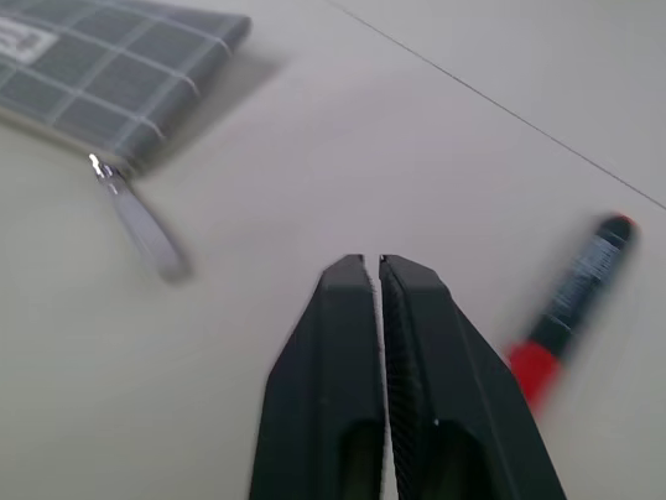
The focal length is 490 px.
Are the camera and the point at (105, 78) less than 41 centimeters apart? yes
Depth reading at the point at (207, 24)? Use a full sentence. The distance between the camera and the point at (207, 24) comes out to 27.9 centimeters.
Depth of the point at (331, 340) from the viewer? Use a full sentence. The range from the camera to the point at (331, 340) is 6.7 centimeters.
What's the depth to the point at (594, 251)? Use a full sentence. The picture puts the point at (594, 251) at a depth of 21.4 centimeters.
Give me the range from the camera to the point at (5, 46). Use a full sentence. The distance from the camera to the point at (5, 46) is 25.6 centimeters.
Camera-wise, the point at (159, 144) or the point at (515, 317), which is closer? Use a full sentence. Depth-wise, of the point at (159, 144) and the point at (515, 317), the nearer is the point at (515, 317).
